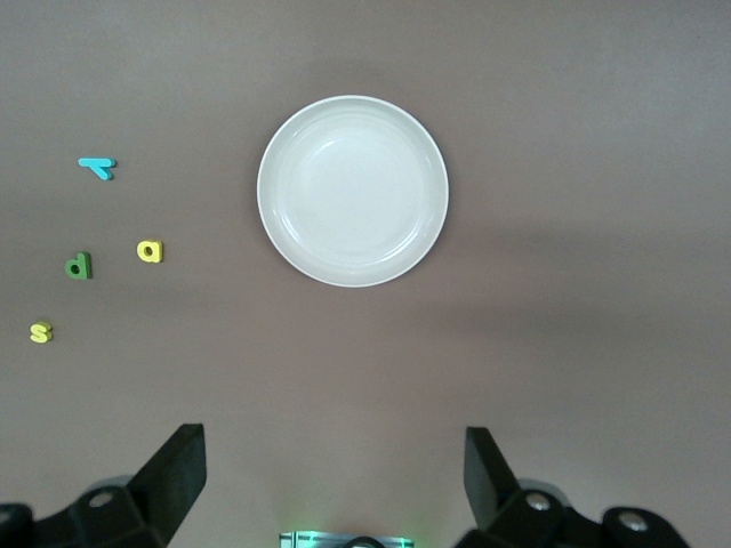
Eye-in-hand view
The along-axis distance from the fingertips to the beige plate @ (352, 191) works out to 0.33 m.
